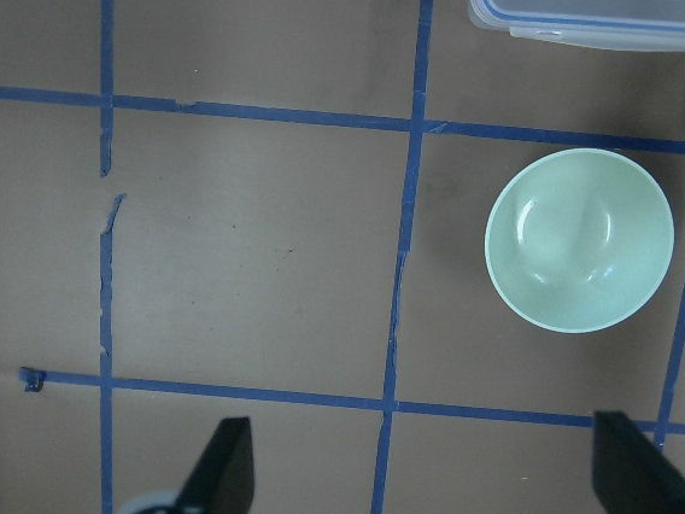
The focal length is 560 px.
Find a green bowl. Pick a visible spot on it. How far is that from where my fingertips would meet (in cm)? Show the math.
Where the fingertips would meet: pixel (418, 426), depth: about 16.0 cm
Green bowl: pixel (580, 235), depth: about 45.1 cm
Ahead = object depth - fingertip depth = 45.1 - 16.0 = 29.1 cm
Right of the fingertips: about 15.2 cm
Down from the fingertips: about -4.8 cm
Total distance = sqrt(ahead^2 + right^2 + down^2) = sqrt(29.1^2 + 15.2^2 + (-4.8)^2) = 33.2 cm
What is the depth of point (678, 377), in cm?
48.0
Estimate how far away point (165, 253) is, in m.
0.468
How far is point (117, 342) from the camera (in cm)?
48.3
